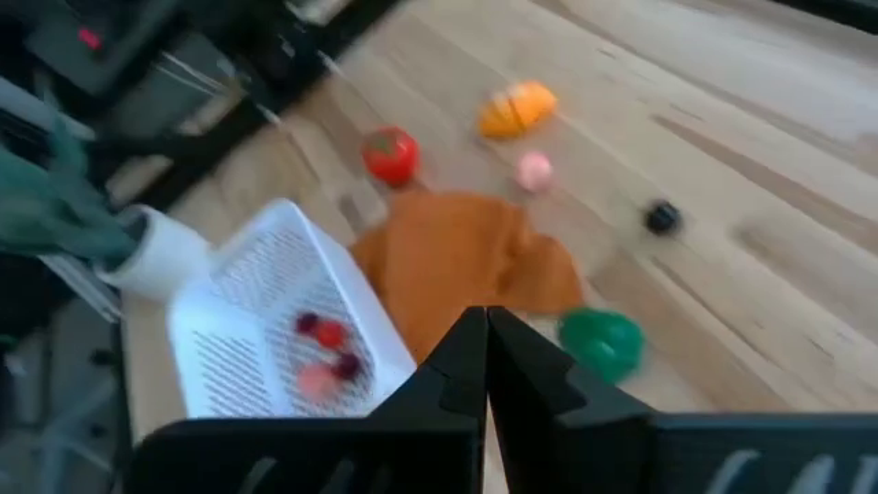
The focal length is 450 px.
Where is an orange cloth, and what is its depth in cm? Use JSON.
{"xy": [456, 254], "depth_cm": 37.4}
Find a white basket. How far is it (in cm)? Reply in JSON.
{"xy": [284, 273], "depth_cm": 41.8}
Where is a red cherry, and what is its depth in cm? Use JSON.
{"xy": [331, 330], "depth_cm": 37.7}
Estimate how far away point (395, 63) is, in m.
0.555
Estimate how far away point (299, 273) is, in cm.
42.6
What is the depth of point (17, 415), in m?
1.707
